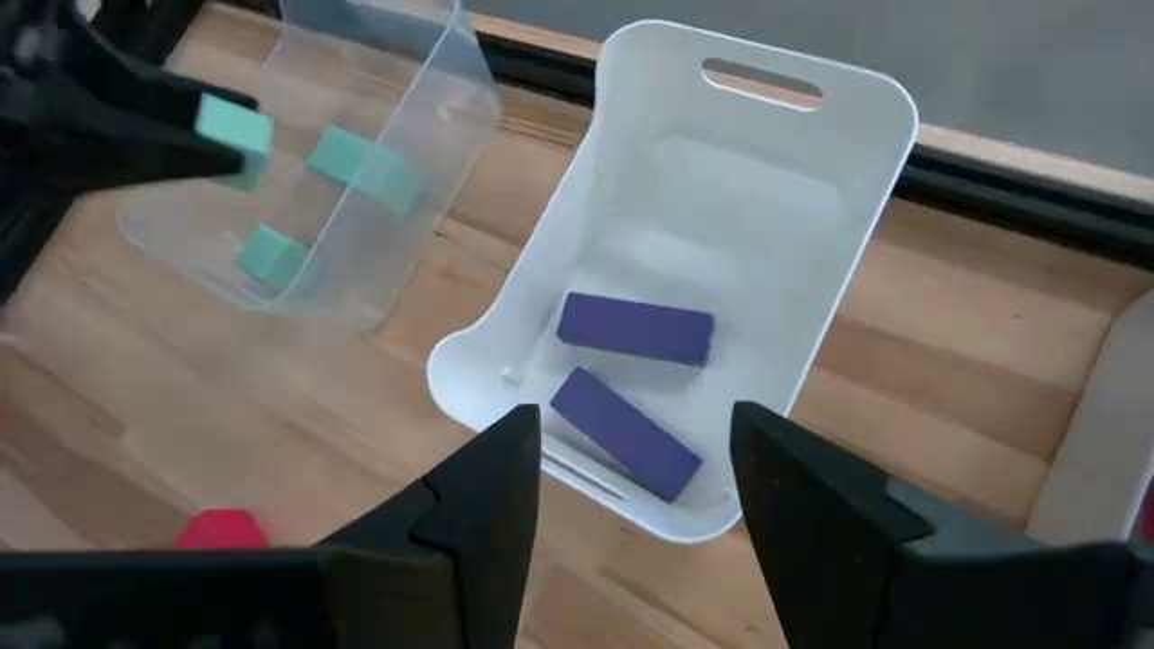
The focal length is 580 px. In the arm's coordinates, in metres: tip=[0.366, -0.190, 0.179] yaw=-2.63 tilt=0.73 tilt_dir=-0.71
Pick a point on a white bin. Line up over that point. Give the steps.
White bin: at (821, 271)
Going straight down, the gripper lands at: (724, 482)
Gap right in the image ≈ 0.054 m
Gap up in the image ≈ 0.100 m
Image right, in the arm's axes = (cos(yaw), sin(yaw)) = (cos(-2.63), sin(-2.63)) = (-0.872, -0.490)
Image up, in the arm's axes = (-sin(yaw), cos(yaw)) = (0.490, -0.872)
Move = gap right × image right + gap up × image up = 0.054 × (-0.872, -0.490) + 0.100 × (0.490, -0.872) = (0.002, -0.114) m
Goal = tip + move = (0.366, -0.190) + (0.002, -0.114) = (0.368, -0.304) m
Distance to move = √(0.002² + (-0.114)²) = 0.114 m
Lined up already (within 0.02 m)? 0.114 ≥ 0.02, so no
